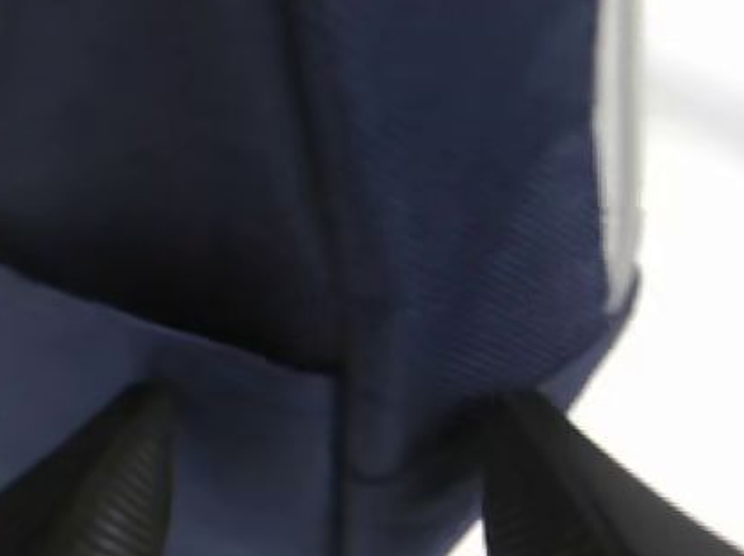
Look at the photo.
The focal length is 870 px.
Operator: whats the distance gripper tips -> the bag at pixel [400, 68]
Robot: 2.4 in
